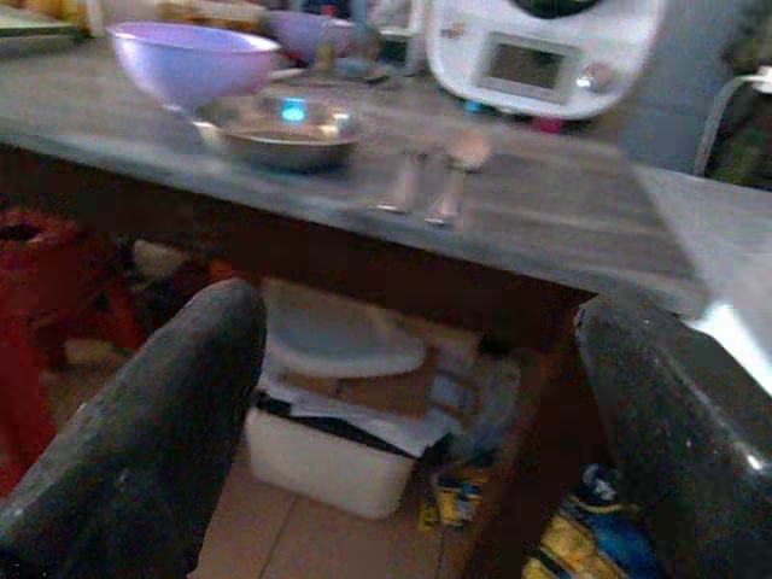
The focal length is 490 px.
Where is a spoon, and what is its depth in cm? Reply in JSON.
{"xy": [471, 150], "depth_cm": 48.8}
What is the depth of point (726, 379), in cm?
6.6
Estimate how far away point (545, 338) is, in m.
0.358
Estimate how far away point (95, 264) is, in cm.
83.8
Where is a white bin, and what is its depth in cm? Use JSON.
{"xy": [360, 479], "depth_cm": 82.1}
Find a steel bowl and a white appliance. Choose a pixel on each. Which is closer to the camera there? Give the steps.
Steel bowl: at (296, 129), depth: about 44.5 cm
White appliance: at (513, 60), depth: about 66.8 cm
Compare the depths: 44.5 < 66.8
Closer to the camera: steel bowl
